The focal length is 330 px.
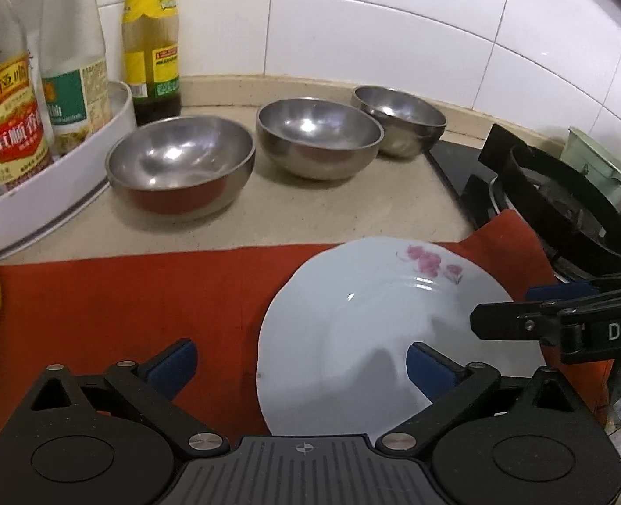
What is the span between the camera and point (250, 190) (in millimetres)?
283

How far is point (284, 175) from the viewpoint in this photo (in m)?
0.30

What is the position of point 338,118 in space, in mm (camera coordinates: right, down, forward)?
(30, -139, 322)

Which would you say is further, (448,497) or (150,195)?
(150,195)

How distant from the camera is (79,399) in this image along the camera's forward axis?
0.06 m

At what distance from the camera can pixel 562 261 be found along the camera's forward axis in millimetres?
245

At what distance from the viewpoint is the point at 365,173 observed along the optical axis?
33.0 centimetres

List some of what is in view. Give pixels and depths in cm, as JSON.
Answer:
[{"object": "yellow-labelled bottle", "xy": [151, 46], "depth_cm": 28.2}, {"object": "black gas stove", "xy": [568, 208], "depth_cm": 31.0}, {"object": "white turntable rack", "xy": [64, 182], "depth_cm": 20.4}, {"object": "red cloth", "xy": [130, 305], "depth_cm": 18.1}, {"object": "pale blue plate", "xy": [349, 322], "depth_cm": 15.7}]

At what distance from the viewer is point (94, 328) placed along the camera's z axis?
0.17m

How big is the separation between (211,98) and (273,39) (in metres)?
0.12

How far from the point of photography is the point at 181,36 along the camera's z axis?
13.56 inches

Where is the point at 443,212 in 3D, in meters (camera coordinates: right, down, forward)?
(0.131, -0.040, 0.304)

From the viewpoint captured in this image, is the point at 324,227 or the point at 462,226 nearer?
the point at 324,227

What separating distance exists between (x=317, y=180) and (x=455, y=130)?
303 mm

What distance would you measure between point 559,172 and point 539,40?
23.4cm

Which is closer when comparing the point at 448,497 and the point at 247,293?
the point at 448,497

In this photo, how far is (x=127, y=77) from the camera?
1.008ft

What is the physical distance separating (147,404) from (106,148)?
257 mm
